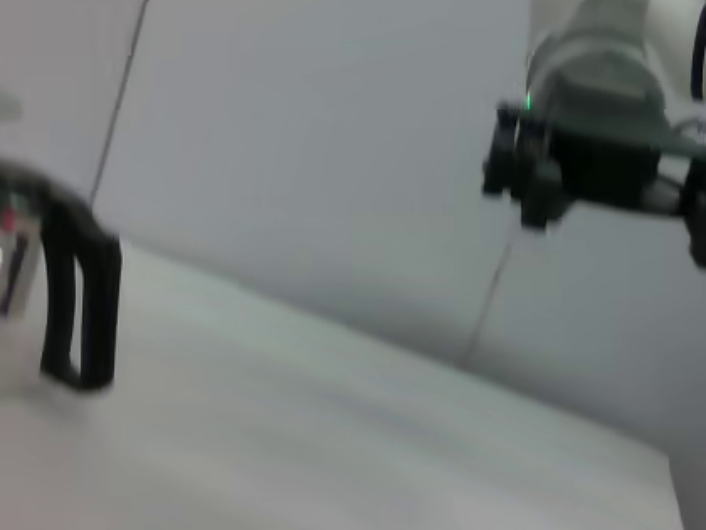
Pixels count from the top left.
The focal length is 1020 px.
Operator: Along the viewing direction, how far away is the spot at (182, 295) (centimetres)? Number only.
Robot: 85.9
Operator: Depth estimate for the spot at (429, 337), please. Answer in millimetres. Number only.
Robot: 951
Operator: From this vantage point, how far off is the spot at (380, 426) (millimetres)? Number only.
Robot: 708
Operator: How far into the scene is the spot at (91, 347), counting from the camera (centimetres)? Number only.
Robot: 54.6
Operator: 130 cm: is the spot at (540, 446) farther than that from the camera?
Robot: Nope
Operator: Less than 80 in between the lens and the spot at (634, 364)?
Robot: Yep
